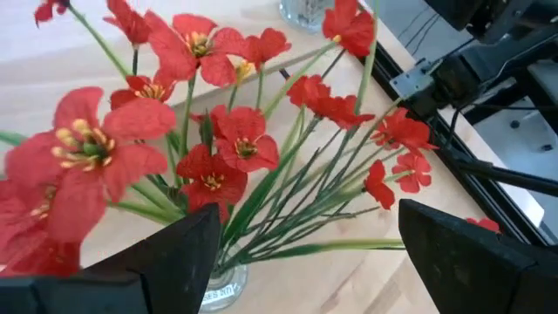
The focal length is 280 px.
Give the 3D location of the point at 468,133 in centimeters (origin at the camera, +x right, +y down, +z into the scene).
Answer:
(44.3, -6.3, 66.2)

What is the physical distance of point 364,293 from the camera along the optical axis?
1.282 feet

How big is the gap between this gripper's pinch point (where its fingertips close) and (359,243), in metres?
0.33

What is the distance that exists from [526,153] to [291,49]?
264.9 centimetres

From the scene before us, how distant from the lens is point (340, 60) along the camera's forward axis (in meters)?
0.58

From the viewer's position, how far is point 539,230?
595 millimetres

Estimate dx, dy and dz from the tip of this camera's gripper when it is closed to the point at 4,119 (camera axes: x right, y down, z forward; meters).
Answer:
(-0.188, -0.046, 0.071)

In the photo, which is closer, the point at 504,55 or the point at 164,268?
the point at 164,268

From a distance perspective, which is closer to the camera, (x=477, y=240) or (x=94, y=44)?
(x=477, y=240)

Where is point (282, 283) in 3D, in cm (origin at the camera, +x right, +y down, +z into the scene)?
(0.2, 15.4, 35.4)

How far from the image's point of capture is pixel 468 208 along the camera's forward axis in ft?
1.82

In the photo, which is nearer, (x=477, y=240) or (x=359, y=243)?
(x=477, y=240)

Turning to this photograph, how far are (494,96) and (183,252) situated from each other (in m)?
1.16

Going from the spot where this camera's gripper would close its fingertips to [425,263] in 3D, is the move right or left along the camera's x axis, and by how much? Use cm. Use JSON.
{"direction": "right", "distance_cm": 3.6}

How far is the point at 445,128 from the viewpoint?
23.78 inches

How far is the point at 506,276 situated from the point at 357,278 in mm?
368

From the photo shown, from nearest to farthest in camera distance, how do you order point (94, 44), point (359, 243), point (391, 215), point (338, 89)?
point (94, 44) → point (359, 243) → point (391, 215) → point (338, 89)

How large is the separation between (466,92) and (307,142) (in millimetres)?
303

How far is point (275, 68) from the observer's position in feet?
1.01

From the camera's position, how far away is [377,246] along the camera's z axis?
41.8cm

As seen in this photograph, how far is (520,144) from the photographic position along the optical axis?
86.51 inches

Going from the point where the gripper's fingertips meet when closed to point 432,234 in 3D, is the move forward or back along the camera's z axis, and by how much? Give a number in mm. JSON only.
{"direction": "back", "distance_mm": 24}

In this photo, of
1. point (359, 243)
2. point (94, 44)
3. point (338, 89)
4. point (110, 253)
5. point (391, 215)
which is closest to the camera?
point (94, 44)

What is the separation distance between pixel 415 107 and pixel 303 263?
0.40 metres

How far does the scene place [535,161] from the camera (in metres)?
2.17

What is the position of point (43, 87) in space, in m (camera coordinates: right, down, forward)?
(-0.168, -0.051, 0.197)

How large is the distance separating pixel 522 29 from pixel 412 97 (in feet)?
0.81
